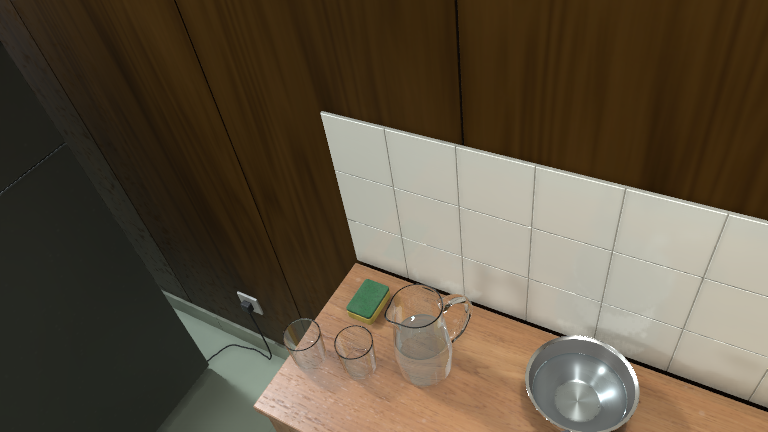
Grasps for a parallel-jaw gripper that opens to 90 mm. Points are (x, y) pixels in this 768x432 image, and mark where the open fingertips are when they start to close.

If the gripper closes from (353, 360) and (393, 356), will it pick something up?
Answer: No

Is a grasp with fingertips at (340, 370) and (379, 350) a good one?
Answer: No

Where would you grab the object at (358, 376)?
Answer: [[337, 362], [378, 359]]

